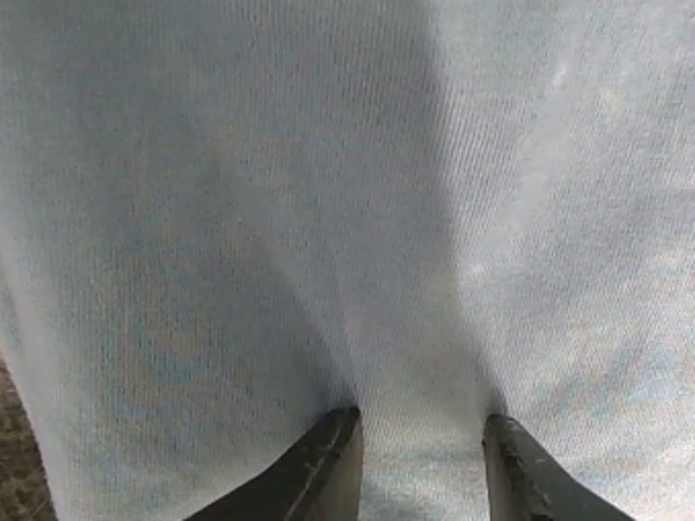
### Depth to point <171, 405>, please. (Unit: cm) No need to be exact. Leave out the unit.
14

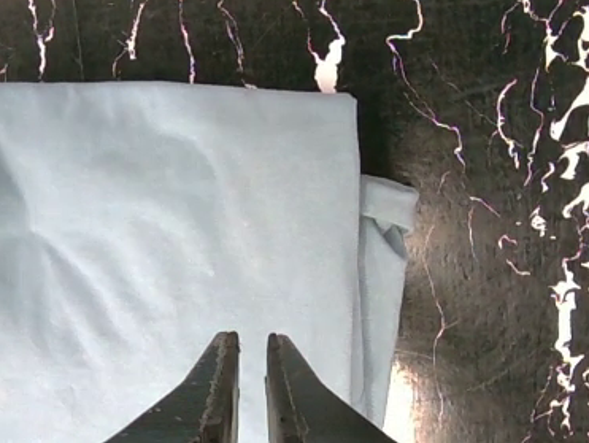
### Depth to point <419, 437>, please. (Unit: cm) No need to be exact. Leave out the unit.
32

